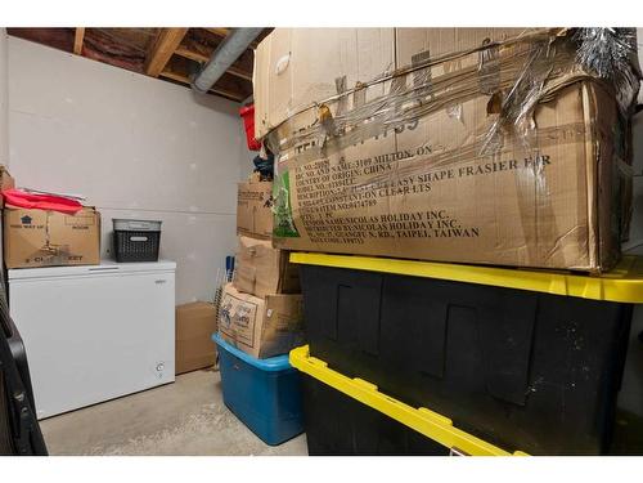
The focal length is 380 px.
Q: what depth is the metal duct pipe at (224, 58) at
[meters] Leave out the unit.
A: 1.85
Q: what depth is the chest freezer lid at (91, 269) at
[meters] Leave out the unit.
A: 1.63
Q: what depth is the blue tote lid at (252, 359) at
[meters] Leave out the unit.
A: 1.33
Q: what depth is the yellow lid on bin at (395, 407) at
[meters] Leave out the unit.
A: 0.86
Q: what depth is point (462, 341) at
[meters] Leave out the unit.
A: 0.78
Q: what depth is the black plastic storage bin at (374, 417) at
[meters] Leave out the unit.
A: 0.93
